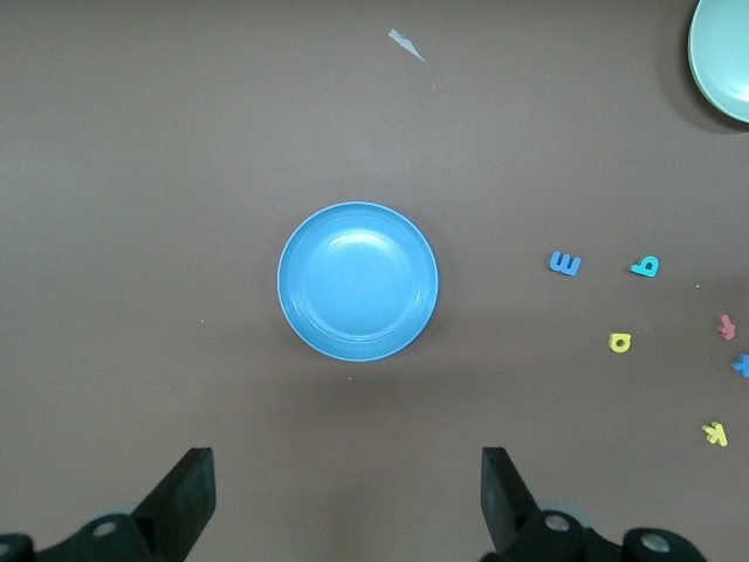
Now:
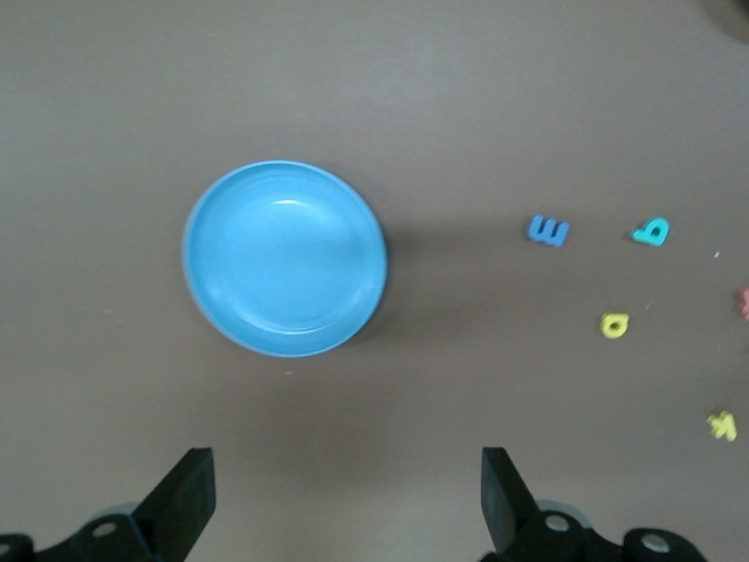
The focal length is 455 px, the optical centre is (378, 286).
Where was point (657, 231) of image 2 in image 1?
[649, 265]
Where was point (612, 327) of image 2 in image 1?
[618, 343]
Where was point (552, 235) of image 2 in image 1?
[568, 267]
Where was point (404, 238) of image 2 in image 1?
[451, 266]
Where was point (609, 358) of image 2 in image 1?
[616, 371]
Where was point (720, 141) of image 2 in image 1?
[693, 198]
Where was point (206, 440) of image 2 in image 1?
[273, 438]
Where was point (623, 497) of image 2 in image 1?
[634, 499]
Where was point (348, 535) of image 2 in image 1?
[390, 532]
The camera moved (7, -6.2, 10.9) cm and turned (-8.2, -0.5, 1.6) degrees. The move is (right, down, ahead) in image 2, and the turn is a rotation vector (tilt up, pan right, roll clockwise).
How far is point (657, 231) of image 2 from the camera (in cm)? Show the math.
Same point in image 1: (649, 265)
Lens distortion: small
Without the rotation = (649, 265) rotated by (8.2, 0.5, -1.6) degrees = (658, 191)
Parallax in y = 191 - 231 = -40 px
Pixels from centre = 191 - 286 = -95 px
Depth = (focal length * move down - pixels from centre * move ahead) / parallax = (455 * (-6.2) - (-95) * 10.9) / (-40) = (-2821 - (-1035.5)) / (-40) = -1785.5 / (-40) = 44.6 cm
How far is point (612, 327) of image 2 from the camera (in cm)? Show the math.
Same point in image 1: (618, 343)
Lens distortion: small
Without the rotation = (618, 343) rotated by (8.2, 0.5, -1.6) degrees = (622, 271)
Parallax in y = 271 - 327 = -56 px
Pixels from centre = 271 - 286 = -15 px
Depth = (focal length * move down - pixels from centre * move ahead) / parallax = (455 * (-6.2) - (-15) * 10.9) / (-56) = (-2821 - (-163.5)) / (-56) = -2657.5 / (-56) = 47.5 cm
